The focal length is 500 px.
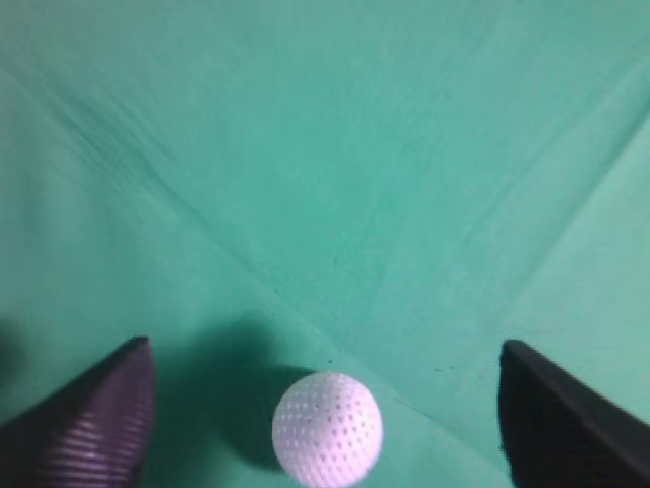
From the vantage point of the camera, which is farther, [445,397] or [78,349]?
[78,349]

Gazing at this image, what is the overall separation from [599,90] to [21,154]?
0.288 metres

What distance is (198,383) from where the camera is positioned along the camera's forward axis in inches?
4.11

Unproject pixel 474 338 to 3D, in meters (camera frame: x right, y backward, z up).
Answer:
(0.069, -0.235, -0.053)

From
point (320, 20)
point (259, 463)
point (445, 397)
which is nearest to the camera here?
point (445, 397)

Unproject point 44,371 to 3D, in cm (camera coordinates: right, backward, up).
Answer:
(-13.2, -23.5, -6.8)

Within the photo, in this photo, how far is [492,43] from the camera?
25.3 centimetres

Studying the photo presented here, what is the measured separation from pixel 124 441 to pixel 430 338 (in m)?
0.181

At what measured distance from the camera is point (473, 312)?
0.237 meters

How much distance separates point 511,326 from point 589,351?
1.47 inches

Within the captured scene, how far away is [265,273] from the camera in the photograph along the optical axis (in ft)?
0.788

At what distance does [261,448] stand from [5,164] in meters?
0.186

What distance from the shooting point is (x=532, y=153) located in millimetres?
246

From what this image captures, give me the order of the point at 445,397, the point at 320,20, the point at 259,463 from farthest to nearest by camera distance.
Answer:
the point at 320,20 > the point at 259,463 > the point at 445,397

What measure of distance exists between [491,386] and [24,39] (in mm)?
277

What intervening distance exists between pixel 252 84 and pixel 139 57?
0.194 feet

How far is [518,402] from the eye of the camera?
0.288ft

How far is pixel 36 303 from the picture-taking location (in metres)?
0.239

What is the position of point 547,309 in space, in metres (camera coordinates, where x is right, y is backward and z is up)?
(0.104, -0.237, -0.039)

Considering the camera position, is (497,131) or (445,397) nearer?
(445,397)

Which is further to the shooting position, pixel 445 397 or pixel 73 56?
pixel 73 56

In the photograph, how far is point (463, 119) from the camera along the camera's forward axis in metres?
0.248

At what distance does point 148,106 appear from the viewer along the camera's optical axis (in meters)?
0.251
